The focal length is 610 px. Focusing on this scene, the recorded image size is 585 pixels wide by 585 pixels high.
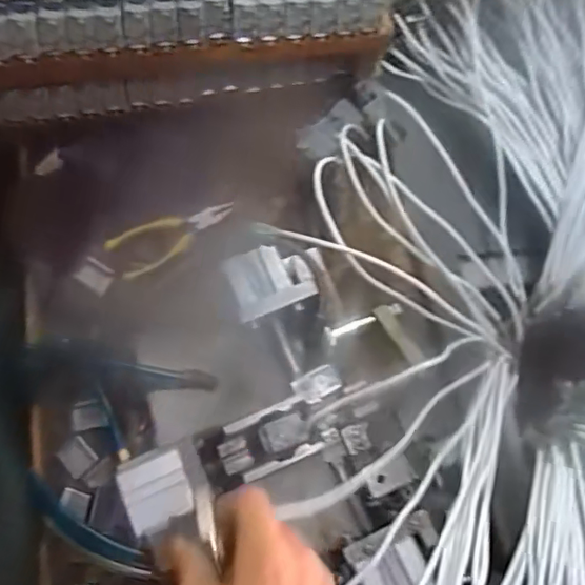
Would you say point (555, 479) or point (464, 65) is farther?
point (464, 65)

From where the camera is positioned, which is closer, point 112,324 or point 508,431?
point 112,324

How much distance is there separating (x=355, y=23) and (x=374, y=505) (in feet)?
1.386

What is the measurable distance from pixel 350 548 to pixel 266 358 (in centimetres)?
16.0

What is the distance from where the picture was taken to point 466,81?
65.0 centimetres

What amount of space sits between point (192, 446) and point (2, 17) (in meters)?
0.390

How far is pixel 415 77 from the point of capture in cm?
67.6

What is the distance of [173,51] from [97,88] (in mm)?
86

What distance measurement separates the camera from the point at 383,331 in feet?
1.865

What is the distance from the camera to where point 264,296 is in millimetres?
508

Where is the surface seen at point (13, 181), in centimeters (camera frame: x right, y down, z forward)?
(-27.5, -10.9, 58.7)

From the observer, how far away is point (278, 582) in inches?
11.88

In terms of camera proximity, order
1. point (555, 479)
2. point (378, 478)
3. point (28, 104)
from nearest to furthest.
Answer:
point (378, 478) → point (555, 479) → point (28, 104)

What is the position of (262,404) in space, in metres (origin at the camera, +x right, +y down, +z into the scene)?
(-0.025, 0.091, 0.494)

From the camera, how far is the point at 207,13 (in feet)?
1.725

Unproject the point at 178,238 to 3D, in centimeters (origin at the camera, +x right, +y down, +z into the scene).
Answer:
(-11.4, -5.4, 59.8)

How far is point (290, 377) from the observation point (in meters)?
0.504

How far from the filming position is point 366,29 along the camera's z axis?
56.6 centimetres

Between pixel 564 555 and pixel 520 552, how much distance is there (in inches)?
1.28

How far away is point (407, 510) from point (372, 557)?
42 millimetres

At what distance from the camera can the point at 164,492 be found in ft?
1.554

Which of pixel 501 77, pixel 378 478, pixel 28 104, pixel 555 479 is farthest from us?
pixel 501 77
